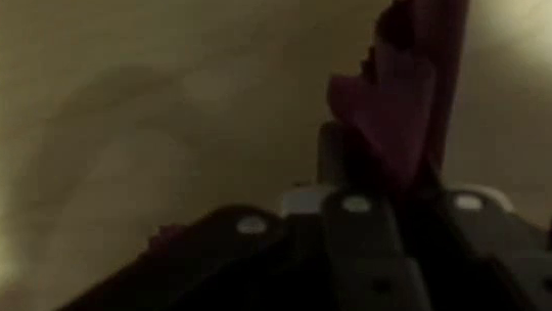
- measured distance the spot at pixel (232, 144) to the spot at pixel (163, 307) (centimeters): 10.2
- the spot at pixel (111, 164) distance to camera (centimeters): 20.0
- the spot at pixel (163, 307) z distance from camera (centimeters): 10.1
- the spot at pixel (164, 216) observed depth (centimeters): 20.4
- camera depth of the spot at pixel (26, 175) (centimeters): 19.9
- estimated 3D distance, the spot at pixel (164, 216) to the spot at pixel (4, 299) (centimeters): 5.0
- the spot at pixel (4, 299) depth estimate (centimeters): 20.7
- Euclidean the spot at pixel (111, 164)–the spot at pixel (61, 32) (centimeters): 3.7
